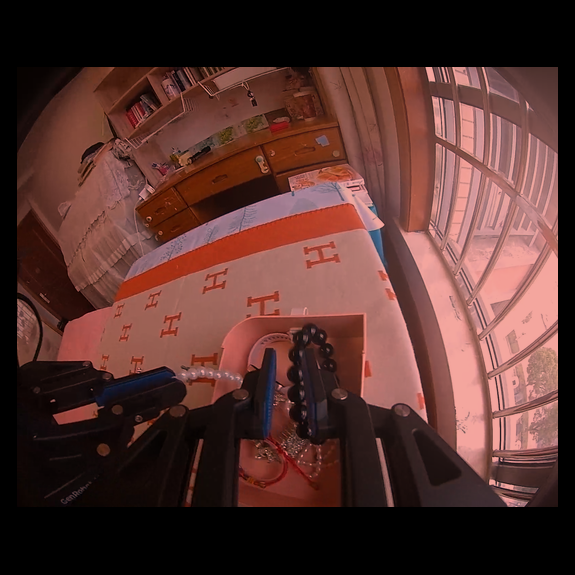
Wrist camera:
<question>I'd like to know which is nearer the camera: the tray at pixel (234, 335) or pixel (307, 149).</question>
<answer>the tray at pixel (234, 335)</answer>
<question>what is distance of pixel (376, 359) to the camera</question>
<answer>approx. 184 mm</answer>
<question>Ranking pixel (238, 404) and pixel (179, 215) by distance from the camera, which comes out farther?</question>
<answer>pixel (179, 215)</answer>
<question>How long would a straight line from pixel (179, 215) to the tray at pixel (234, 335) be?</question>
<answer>approx. 1092 mm</answer>
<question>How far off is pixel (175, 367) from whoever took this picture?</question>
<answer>approx. 256 mm</answer>
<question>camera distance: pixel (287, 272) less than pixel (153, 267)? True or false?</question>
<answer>true</answer>
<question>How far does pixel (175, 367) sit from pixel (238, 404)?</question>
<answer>approx. 240 mm</answer>
